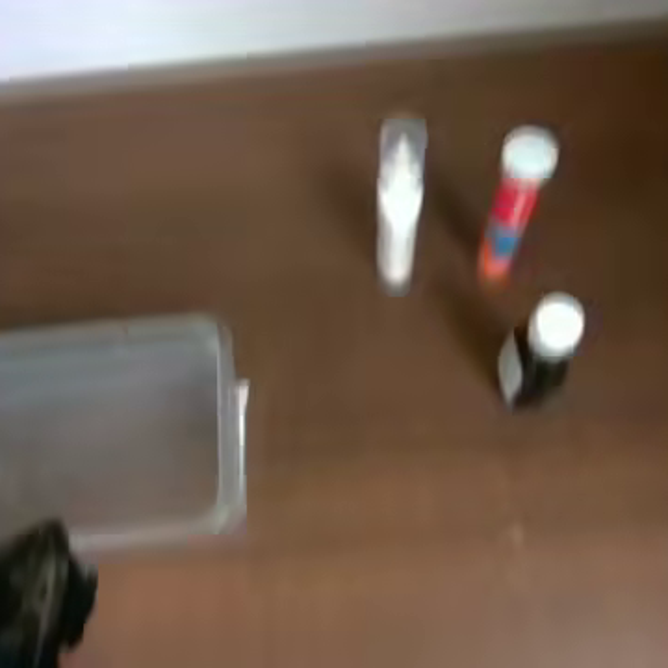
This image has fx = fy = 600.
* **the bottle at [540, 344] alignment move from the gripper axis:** 11 cm right / 9 cm down
